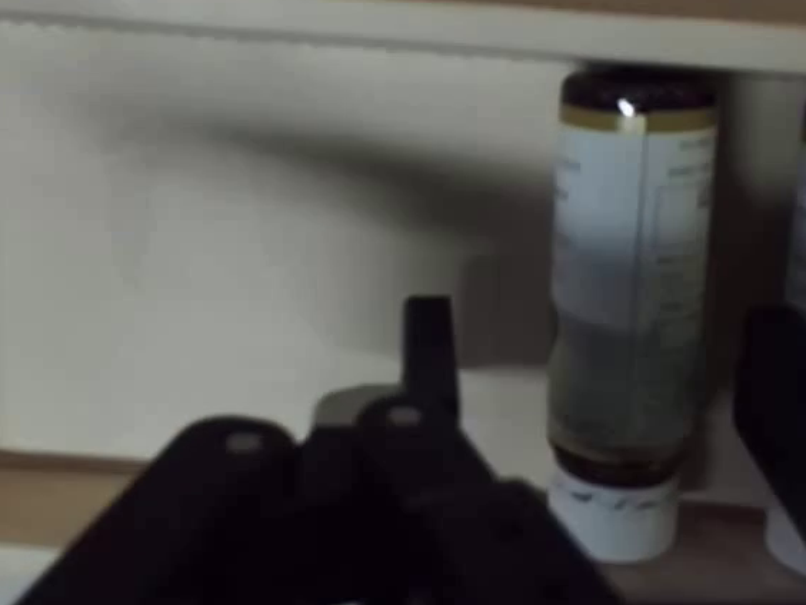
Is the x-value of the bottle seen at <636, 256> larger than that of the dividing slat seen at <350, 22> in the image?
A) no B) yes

B

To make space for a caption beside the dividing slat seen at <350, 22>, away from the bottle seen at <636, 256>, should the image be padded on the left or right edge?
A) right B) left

B

